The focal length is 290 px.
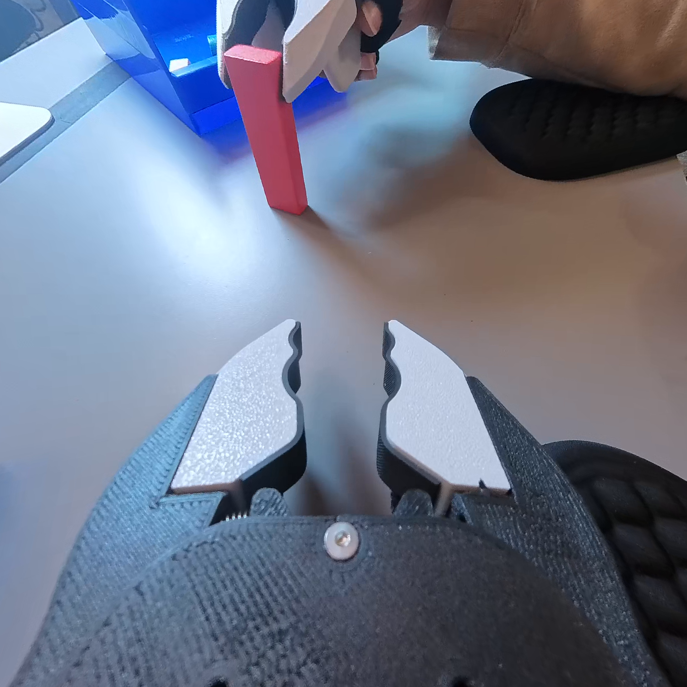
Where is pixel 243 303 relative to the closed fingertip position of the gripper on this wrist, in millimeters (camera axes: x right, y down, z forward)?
(-65, -18, 45)

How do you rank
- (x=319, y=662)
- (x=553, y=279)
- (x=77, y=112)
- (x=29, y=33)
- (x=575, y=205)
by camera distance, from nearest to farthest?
(x=319, y=662)
(x=553, y=279)
(x=575, y=205)
(x=77, y=112)
(x=29, y=33)

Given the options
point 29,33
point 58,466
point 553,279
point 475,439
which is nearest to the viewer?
point 475,439

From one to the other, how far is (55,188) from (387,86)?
1.107 feet

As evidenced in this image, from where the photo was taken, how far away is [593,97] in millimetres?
257

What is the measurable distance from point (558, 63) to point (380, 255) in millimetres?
232

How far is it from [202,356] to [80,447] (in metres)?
0.073

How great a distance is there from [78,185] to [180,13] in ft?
1.131

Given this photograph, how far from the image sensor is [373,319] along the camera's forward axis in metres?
0.181

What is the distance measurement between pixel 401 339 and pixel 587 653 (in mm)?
85

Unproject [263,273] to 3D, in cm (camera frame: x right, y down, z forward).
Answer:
(-5.6, -4.9, 20.0)

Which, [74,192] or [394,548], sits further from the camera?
[74,192]

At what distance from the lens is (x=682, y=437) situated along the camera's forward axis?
0.144 m

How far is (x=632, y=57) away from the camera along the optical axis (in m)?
0.227

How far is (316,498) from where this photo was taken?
13.7 cm

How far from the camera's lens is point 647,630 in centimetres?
9.8

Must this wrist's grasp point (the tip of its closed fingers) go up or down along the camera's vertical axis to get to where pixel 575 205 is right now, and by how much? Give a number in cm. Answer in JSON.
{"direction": "up", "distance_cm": 9.8}

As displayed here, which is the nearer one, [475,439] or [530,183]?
[475,439]

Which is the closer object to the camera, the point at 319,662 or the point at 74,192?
the point at 319,662

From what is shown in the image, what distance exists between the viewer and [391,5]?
0.534ft

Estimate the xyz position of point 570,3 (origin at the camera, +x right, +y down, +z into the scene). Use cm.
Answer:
(16.3, -24.5, 20.7)

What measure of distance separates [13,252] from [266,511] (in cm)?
29.7

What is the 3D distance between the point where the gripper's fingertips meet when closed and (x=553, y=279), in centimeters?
15.1

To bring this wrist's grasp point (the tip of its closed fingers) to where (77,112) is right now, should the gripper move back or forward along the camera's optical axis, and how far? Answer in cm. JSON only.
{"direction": "forward", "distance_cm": 16.1}

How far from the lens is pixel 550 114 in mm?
246

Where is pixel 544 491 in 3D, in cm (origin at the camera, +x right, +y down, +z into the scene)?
(4.3, 3.2, 6.2)

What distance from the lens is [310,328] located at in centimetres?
17.9
